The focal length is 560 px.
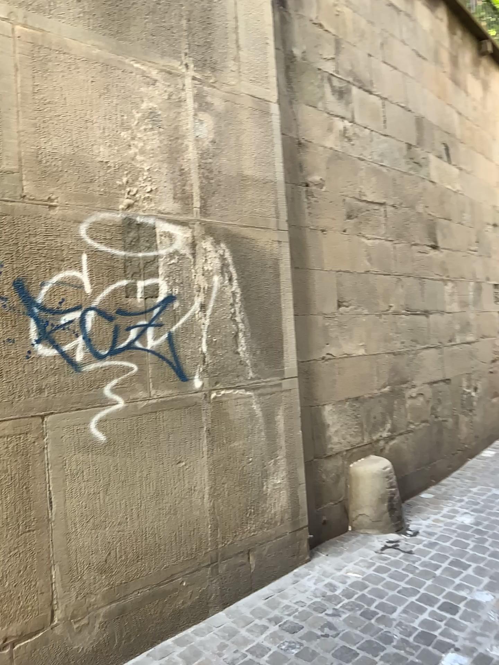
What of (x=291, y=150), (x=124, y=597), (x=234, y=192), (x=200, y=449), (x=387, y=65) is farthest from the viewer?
(x=387, y=65)

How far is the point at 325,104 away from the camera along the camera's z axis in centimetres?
388

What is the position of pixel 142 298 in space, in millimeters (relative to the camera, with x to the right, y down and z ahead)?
(-519, -154, 2680)

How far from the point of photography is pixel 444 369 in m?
4.97

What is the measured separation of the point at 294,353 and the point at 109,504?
1.44 meters

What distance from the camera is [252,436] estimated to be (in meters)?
3.13

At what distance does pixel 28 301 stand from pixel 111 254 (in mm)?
446

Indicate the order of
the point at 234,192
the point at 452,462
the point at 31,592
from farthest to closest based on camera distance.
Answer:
the point at 452,462 → the point at 234,192 → the point at 31,592

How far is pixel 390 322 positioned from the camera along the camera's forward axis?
14.3 ft

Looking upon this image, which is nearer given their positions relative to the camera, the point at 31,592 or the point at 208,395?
the point at 31,592

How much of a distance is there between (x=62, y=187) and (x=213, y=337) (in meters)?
1.05

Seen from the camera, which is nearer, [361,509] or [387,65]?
[361,509]

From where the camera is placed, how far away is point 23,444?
2283 mm

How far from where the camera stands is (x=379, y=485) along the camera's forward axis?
12.3ft

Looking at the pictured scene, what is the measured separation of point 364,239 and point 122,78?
85.3 inches

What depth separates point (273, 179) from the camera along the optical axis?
3312 millimetres

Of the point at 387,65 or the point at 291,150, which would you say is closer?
the point at 291,150

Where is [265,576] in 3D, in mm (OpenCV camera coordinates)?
(82, 1388, 3129)

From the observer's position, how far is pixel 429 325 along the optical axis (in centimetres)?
479

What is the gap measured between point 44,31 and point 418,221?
3363mm

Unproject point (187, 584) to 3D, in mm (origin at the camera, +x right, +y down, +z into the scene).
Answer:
(-319, 1280, 2797)

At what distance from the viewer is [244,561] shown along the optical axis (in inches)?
120

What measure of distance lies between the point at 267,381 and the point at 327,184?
152 centimetres
